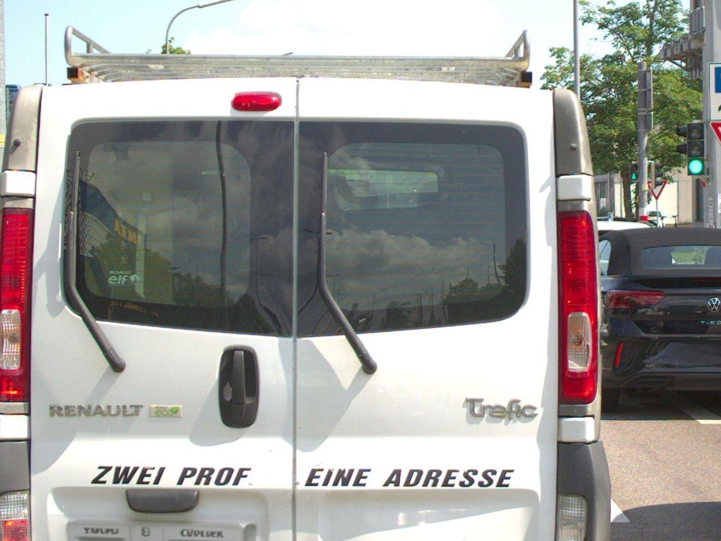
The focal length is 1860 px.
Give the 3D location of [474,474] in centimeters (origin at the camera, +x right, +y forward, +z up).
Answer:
(32, 527, -57)

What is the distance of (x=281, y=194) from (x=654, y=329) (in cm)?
969

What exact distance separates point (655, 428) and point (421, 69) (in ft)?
30.6

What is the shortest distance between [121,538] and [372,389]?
2.69ft

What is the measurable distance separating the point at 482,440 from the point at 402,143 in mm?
863

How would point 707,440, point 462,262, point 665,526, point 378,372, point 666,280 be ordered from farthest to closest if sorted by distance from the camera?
1. point 666,280
2. point 707,440
3. point 665,526
4. point 462,262
5. point 378,372

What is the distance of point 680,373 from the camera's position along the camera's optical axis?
1429 centimetres

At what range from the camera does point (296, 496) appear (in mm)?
5238

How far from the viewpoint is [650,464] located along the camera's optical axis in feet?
39.9

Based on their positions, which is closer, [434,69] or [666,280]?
[434,69]

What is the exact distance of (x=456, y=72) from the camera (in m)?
5.46

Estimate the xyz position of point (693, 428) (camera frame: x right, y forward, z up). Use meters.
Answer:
(2.55, 14.24, -1.20)

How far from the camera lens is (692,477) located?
451 inches

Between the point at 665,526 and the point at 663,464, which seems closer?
the point at 665,526

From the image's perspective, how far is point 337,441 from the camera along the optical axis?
17.3ft

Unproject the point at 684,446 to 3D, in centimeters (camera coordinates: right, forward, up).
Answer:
(229, 1311, -124)

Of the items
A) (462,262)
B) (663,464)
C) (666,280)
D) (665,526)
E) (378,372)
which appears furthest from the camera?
(666,280)

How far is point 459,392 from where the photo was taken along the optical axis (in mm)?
5279

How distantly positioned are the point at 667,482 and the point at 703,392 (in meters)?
3.54

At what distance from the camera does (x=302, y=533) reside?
5.23m

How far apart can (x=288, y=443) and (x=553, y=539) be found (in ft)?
2.59

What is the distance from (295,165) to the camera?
17.3 ft

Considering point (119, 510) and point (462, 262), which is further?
point (462, 262)
